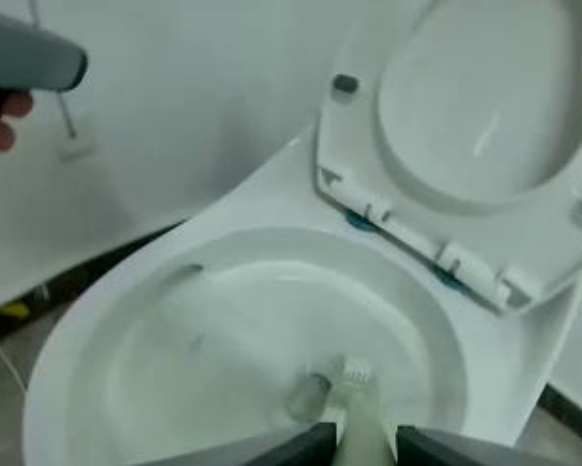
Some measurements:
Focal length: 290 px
Which lies at the greater depth: point column 204, row 103 or point column 468, row 272? Answer in JSON.
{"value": "point column 204, row 103"}
If you measured straight from the bowl near column 139, row 350 to point column 204, row 103 with a ruler, what would you get? Measure in inches. Answer in JSON.
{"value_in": 25.8}
camera to the bowl near column 139, row 350 distance pls
Measure in inches. Answer in JSON.
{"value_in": 10.9}
How far do you reckon point column 402, row 221 is from point column 329, row 310? Measure in inches. Answer in JSON.
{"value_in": 5.6}
How far is point column 329, row 310 from where the picture was taken? Measure in inches. Answer in JSON.
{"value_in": 13.7}
Find the distance between point column 415, row 189 and the camera. Measure in inches. Answer in JSON.
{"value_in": 11.6}
What distance separates point column 491, row 48 from point column 468, row 272? Measure in inches. Answer in JSON.
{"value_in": 9.8}
